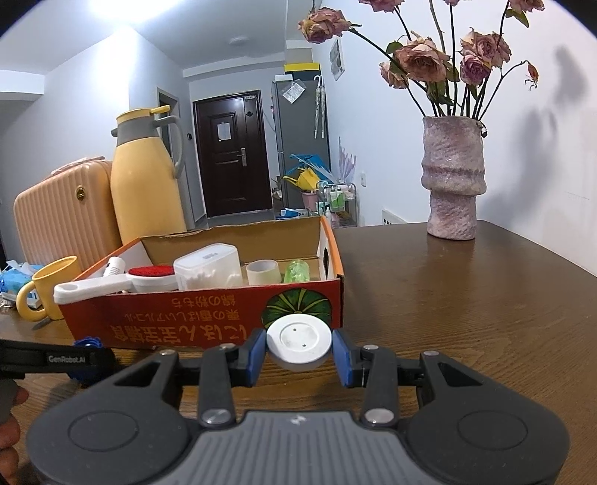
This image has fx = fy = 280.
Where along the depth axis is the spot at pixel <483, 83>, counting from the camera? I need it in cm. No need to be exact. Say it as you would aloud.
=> Thirty-two centimetres
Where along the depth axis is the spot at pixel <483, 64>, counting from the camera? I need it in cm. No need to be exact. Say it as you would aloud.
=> Twenty-seven centimetres
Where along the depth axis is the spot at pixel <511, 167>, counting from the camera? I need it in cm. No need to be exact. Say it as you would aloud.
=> Forty-eight centimetres
